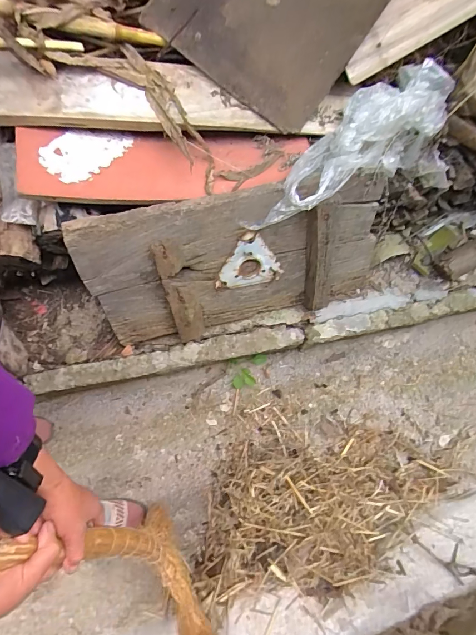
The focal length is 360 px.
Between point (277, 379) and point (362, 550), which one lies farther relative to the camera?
point (277, 379)

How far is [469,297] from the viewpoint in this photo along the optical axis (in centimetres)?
100.4

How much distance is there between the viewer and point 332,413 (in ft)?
3.365

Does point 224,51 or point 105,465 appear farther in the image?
point 105,465

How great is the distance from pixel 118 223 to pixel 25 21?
1.188 ft

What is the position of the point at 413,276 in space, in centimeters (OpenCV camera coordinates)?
(50.7, -11.8, 104.1)

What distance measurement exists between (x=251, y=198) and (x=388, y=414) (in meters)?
0.726

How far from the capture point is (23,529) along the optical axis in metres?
0.334

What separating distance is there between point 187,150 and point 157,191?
0.102 meters

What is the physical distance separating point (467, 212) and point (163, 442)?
111.4 cm

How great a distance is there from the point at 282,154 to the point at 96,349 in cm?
66.0

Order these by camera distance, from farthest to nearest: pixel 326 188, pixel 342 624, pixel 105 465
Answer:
1. pixel 105 465
2. pixel 342 624
3. pixel 326 188

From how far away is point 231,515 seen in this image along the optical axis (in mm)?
894

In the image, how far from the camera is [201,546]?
0.896m

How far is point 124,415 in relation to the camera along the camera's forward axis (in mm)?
1020

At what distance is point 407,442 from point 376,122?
809 mm

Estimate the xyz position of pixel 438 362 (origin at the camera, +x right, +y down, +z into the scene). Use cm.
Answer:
(60.8, 13.8, 109.4)

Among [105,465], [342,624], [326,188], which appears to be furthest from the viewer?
[105,465]

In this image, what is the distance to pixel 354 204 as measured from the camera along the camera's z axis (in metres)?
0.792

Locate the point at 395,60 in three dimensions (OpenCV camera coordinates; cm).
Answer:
(34.0, -55.6, 78.1)

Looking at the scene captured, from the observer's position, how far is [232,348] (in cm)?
95.5

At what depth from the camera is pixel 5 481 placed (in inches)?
12.74

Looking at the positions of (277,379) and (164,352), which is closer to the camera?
(164,352)
